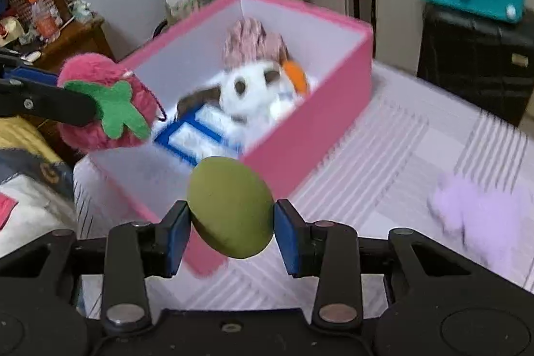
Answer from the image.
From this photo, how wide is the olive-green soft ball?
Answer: That'd be about 31 mm.
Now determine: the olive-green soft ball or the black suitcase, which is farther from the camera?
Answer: The black suitcase, by depth.
